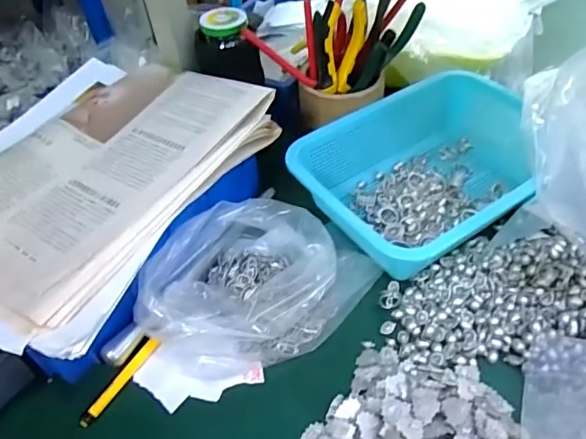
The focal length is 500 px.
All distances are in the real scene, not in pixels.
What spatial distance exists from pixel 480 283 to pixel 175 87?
1.126 ft

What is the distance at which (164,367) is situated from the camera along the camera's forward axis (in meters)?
0.430

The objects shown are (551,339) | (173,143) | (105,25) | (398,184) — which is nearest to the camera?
(551,339)

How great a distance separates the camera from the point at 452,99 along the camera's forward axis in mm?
584

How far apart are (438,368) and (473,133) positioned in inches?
12.18

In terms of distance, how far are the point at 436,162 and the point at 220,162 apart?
0.264 meters

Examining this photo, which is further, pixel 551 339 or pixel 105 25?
pixel 105 25

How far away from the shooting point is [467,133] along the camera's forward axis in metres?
0.597

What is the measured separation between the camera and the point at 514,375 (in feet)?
1.325

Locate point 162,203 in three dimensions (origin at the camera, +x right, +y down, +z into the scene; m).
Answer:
(-0.105, -0.013, 0.410)

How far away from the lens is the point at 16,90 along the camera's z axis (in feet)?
5.658

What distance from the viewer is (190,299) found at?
43.4cm

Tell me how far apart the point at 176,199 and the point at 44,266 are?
107 millimetres

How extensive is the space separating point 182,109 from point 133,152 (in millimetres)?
63

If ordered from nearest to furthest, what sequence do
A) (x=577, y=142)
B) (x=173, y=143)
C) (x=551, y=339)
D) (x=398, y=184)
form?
(x=577, y=142) → (x=551, y=339) → (x=173, y=143) → (x=398, y=184)

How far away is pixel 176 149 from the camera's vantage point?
0.442 meters

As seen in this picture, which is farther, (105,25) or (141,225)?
(105,25)

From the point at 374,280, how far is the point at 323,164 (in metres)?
0.134

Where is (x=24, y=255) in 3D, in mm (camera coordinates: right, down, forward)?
(-201, 26, 386)

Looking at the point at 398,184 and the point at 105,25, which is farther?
the point at 105,25

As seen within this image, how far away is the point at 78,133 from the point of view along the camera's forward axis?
0.471m

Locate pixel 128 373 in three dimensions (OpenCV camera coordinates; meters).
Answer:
(-0.137, 0.128, 0.432)

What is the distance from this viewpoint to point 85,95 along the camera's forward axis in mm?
527
